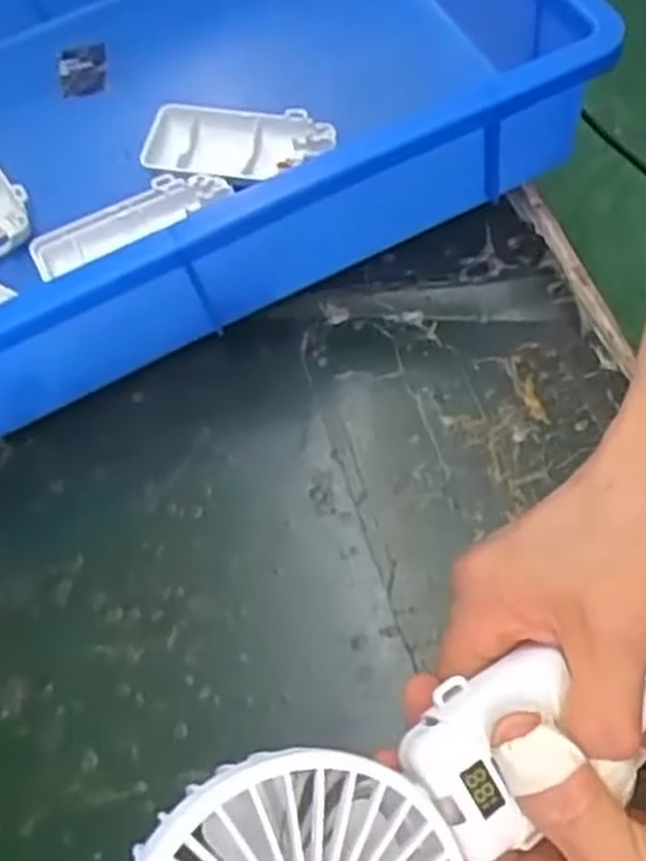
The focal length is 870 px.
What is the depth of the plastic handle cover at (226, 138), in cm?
43.9
